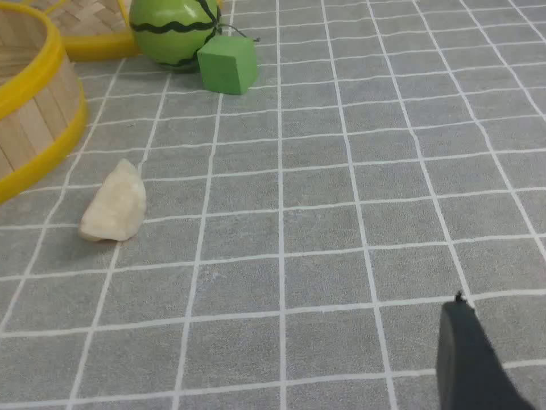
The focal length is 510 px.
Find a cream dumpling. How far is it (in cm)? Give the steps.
Pixel: (111, 205)
Endpoints: (96, 193), (142, 221)
Span in pixels = √((142 − 96)² + (221 − 193)²) = 54 px
Actual span ≈ 3.2 cm
Depth = focal length × actual span ÷ span in pixels = 510 × 3.2 ÷ 54 = 30.2 cm
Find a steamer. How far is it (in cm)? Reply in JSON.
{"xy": [7, 120], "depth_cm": 32.9}
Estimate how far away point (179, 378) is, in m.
0.244
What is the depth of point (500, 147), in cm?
36.0
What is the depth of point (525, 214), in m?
0.311
